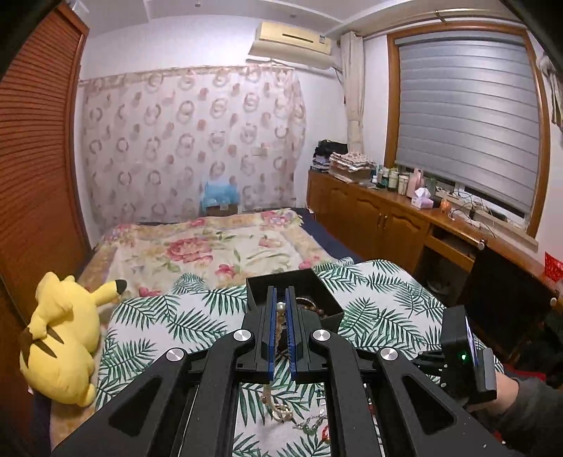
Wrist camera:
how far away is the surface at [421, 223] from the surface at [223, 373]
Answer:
about 1455mm
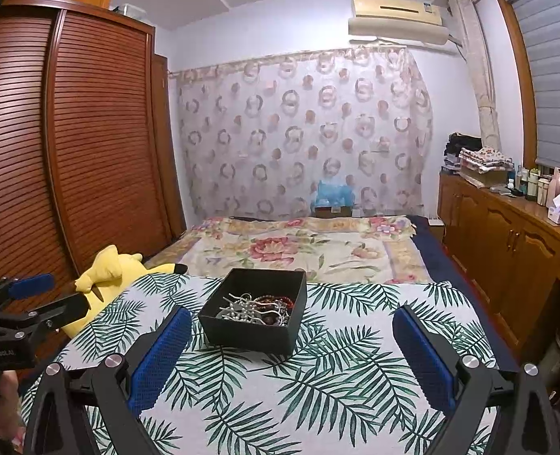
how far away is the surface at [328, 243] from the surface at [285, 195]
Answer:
about 1071mm
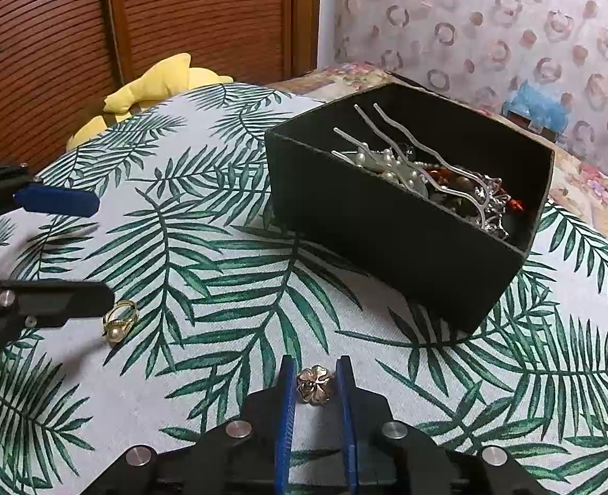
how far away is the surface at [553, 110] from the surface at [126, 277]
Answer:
about 2033mm
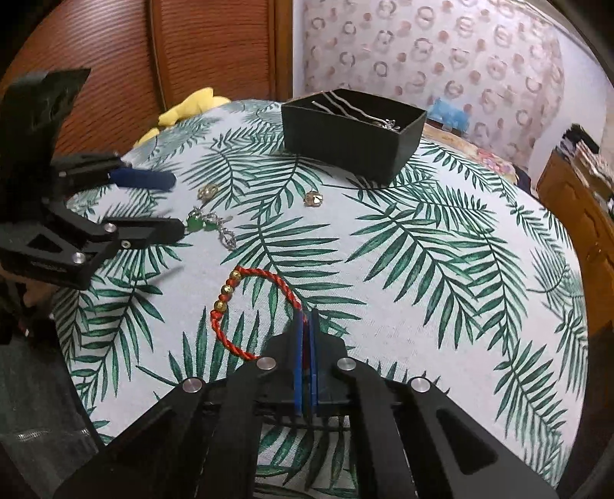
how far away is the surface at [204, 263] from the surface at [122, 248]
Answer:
about 63mm
